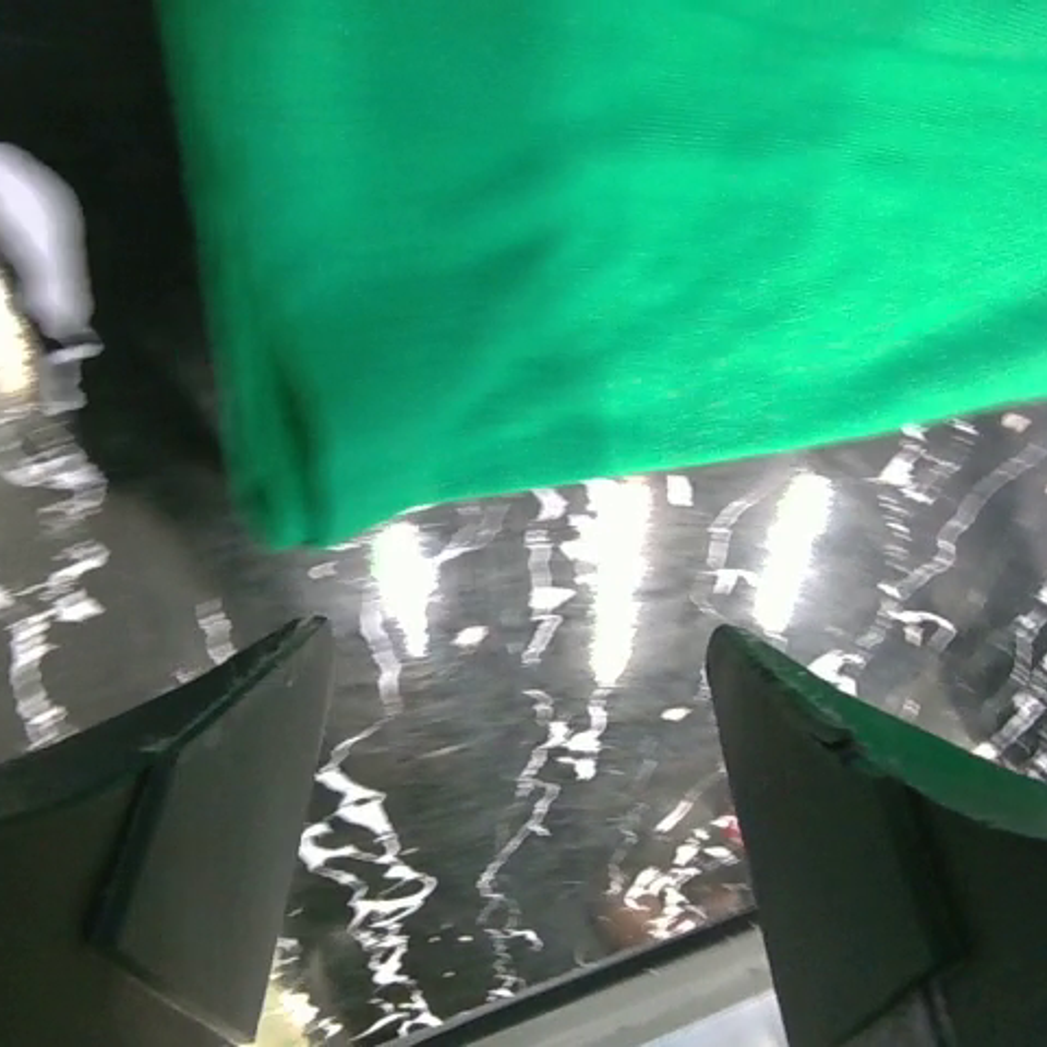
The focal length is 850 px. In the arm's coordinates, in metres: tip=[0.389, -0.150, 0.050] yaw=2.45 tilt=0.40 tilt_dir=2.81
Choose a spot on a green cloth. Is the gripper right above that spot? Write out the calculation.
Green cloth: at (524, 241)
Where the gripper would land: (458, 516)
Gap right in the picture: about 0.009 m
Gap up in the picture: about 0.061 m
Picture right, in the arm's axes = (cos(yaw), sin(yaw)) = (cos(2.45), sin(2.45)) = (-0.770, 0.638)
Picture up, in the arm's axes = (-sin(yaw), cos(yaw)) = (-0.638, -0.770)
Move = gap right * picture right + gap up * picture up = 0.009 * (-0.770, 0.638) + 0.061 * (-0.638, -0.770) = (-0.046, -0.041) m
Goal = tip + move = (0.389, -0.150) + (-0.046, -0.041) = (0.343, -0.191) m
Length of the move = sqrt((-0.046)^2 + (-0.041)^2) = 0.062 m
Lined up (within 0.02 m)? 0.062 >= 0.02, so no
